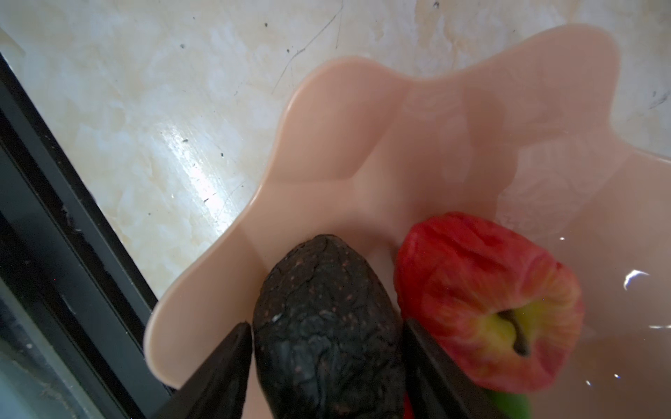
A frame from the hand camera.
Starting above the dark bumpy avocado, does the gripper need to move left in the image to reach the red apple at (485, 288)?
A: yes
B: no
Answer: B
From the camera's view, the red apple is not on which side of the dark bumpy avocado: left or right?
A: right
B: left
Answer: B
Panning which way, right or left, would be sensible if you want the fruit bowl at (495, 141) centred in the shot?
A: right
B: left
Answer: A
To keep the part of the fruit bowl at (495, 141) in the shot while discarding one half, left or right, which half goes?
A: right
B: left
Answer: B
